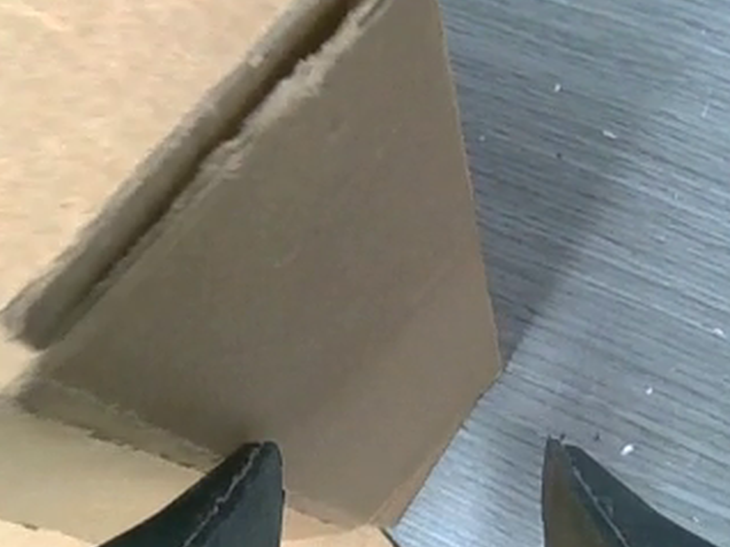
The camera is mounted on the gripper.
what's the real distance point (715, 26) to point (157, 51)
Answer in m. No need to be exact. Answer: 0.20
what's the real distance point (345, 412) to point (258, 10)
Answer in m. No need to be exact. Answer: 0.10
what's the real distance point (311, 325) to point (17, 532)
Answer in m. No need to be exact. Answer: 0.22
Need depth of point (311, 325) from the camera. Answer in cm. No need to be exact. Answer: 14
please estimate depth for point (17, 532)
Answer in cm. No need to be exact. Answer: 31
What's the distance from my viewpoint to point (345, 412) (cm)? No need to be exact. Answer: 18
